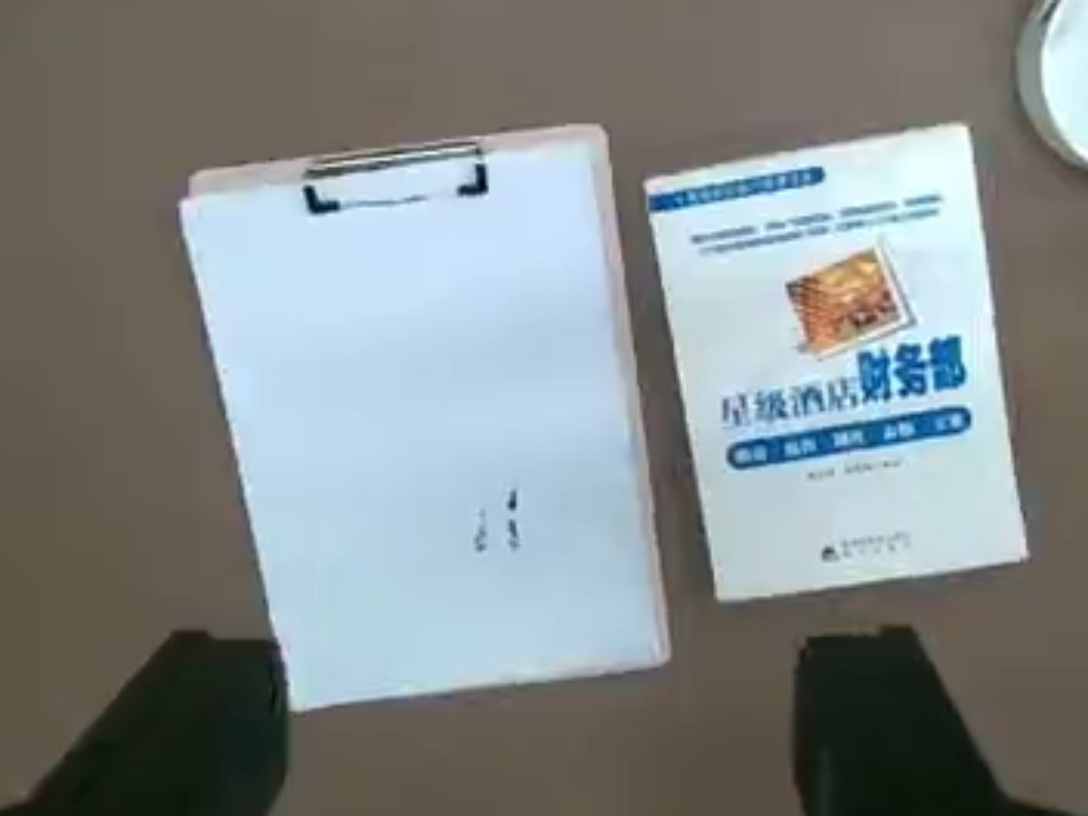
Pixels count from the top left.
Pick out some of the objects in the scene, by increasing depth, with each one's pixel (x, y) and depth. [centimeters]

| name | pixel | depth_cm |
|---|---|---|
| white book | [833, 310] | 63.4 |
| white clipboard | [425, 357] | 64.3 |

